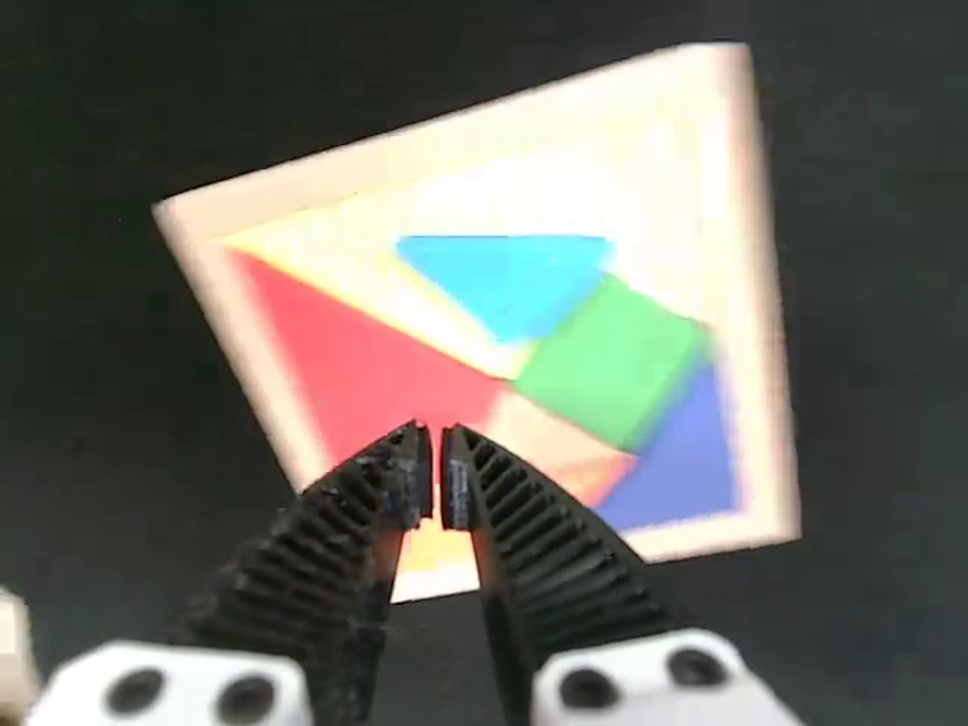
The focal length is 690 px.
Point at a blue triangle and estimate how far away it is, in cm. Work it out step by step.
Position in the image: (519, 283)
Edge pixels: (504, 237), (505, 342)
Span in pixels = sqrt((505 - 504)**2 + (342 - 237)**2) = 105 px
True span ~ 2.6 cm
Distance from the camera = focal length * true span / span in pixels = 690 * 2.6 / 105 = 17.1 cm
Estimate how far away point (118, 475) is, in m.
0.187
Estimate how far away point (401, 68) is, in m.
0.145
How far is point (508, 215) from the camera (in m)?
0.155
